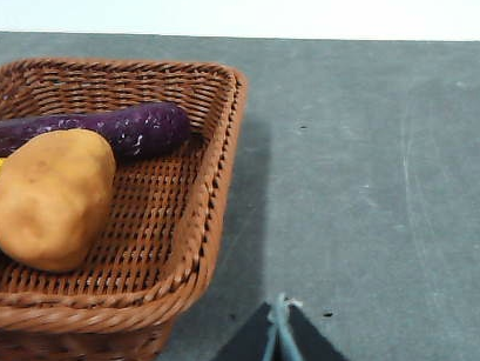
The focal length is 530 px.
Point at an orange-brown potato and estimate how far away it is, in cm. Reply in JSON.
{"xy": [52, 195], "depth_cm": 26.9}
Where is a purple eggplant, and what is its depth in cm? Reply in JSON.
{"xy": [148, 129], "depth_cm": 37.5}
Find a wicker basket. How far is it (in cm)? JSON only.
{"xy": [103, 315], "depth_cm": 20.5}
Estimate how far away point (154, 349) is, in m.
0.256
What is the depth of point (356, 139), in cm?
47.8
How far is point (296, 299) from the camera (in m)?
0.305
